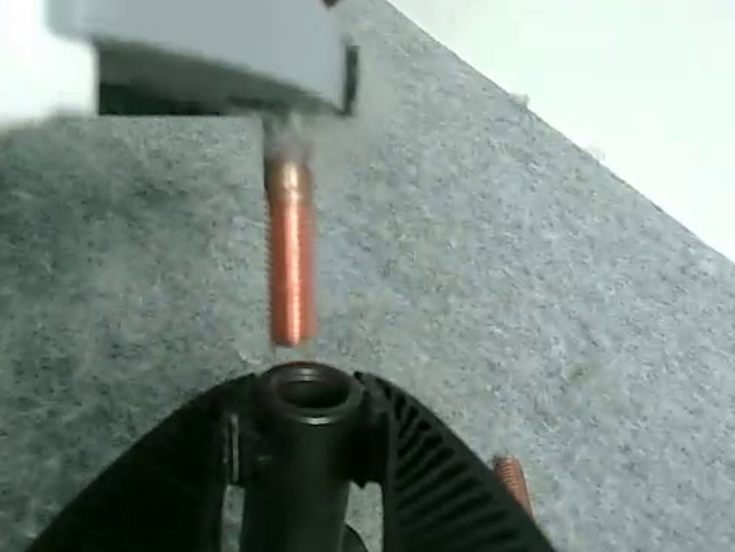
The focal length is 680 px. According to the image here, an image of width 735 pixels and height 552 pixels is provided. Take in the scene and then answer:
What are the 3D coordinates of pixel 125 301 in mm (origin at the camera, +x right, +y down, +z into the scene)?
(-82, 8, 228)

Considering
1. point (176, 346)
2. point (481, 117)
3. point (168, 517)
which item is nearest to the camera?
point (168, 517)

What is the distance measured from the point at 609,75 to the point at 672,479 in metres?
0.266

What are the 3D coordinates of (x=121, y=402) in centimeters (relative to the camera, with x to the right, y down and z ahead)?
(-7.3, 3.8, 20.2)

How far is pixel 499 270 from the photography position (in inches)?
12.73

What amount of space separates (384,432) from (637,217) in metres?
0.350

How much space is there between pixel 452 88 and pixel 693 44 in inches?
5.54

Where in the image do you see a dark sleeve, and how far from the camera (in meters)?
[297, 483], 0.111 meters

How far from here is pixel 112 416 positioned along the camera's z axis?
0.649 ft

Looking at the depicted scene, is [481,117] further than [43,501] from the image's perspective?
Yes

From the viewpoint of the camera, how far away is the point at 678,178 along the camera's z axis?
430 mm

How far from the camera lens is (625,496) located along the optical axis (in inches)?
9.97

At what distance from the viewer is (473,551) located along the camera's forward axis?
3.37 inches

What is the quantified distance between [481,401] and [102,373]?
0.135m

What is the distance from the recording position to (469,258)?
32.1 cm

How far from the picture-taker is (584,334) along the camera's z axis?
1.029ft

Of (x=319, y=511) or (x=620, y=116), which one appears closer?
(x=319, y=511)

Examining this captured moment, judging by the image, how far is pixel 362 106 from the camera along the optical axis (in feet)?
1.267
